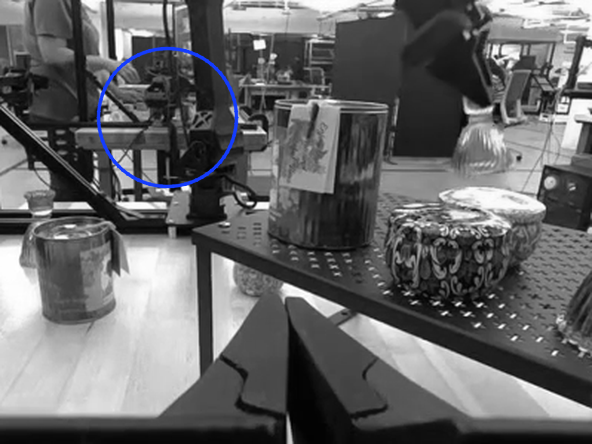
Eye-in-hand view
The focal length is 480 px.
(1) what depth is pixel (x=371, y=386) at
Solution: 2.6 in
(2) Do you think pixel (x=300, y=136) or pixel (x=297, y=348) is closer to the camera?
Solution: pixel (x=297, y=348)
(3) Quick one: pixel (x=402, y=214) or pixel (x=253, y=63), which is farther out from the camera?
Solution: pixel (x=253, y=63)
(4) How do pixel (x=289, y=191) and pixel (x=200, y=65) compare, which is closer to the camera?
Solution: pixel (x=289, y=191)
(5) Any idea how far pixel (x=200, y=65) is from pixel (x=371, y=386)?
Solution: 27.2 in
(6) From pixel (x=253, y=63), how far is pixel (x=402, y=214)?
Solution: 163.0 in
